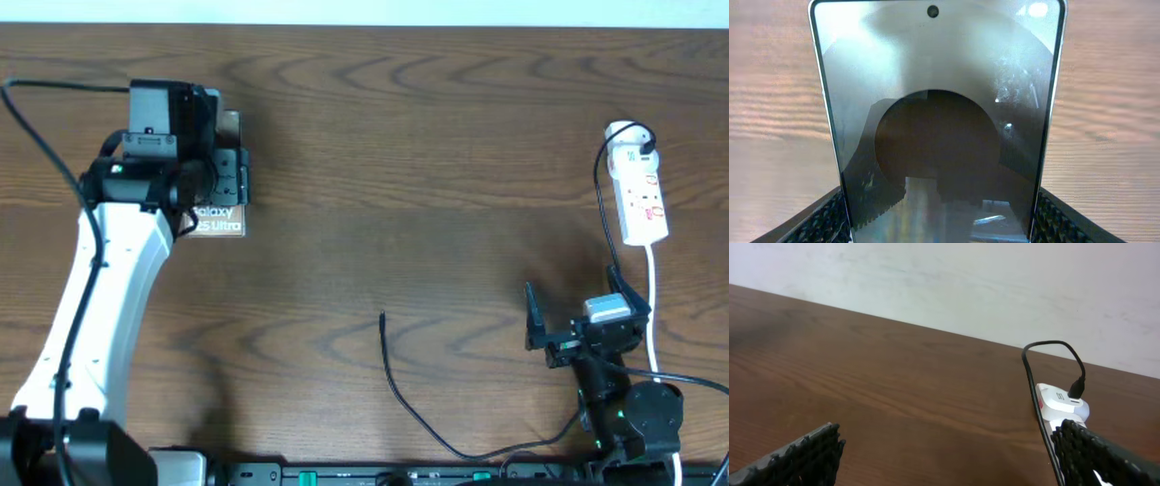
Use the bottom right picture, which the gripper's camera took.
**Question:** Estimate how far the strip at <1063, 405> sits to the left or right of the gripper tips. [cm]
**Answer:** Around 17.6 cm right.

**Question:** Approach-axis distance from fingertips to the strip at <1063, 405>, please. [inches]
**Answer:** Roughly 7.6 in ahead of the tips.

